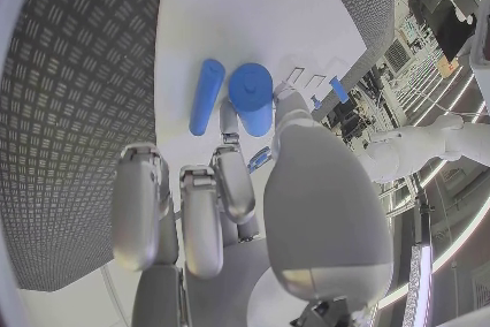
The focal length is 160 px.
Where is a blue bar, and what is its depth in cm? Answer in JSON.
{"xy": [205, 97], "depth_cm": 8.9}
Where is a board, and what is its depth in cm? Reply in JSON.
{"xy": [223, 0], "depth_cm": 6.4}
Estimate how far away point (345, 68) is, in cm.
28.3
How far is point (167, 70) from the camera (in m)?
0.074
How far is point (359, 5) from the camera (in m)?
0.136
